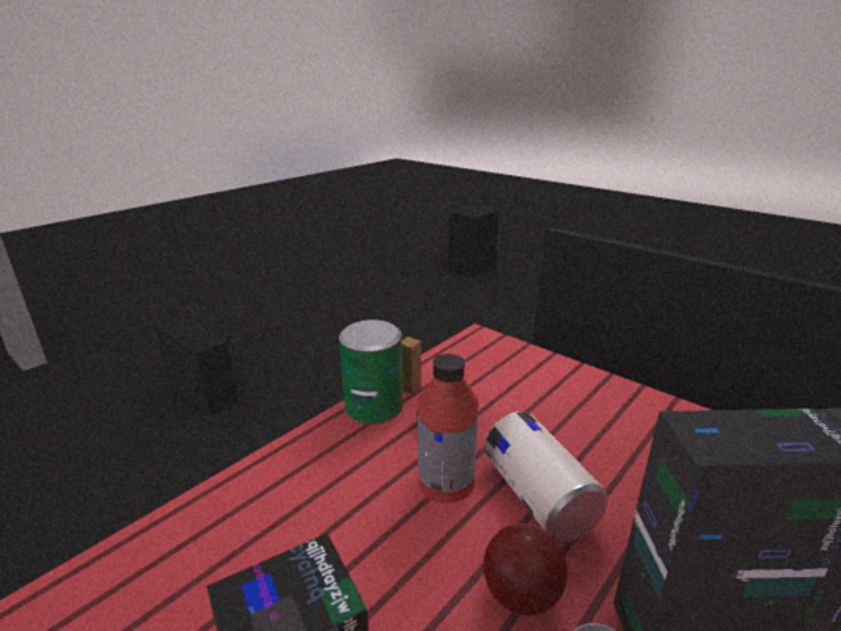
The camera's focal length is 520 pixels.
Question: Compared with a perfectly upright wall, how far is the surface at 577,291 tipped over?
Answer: 0 deg

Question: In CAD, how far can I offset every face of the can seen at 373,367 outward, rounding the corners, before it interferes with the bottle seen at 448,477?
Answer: 90 mm

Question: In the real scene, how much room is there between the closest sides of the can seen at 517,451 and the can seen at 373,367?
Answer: 131 mm

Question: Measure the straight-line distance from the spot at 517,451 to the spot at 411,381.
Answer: 210 mm

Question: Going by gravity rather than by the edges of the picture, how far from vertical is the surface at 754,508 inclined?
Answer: 0 deg

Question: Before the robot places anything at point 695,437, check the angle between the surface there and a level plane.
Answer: 0 deg

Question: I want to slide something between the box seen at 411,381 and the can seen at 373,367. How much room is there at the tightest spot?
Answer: 14 mm

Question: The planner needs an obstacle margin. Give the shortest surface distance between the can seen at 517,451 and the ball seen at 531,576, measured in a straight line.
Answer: 18 mm

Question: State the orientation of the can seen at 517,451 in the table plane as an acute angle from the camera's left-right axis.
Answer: 68 deg

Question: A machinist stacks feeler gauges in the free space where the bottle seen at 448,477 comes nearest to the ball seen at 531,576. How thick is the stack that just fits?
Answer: 80 mm

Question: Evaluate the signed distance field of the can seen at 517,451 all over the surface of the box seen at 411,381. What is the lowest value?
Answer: 158 mm

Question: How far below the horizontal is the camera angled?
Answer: 26 deg

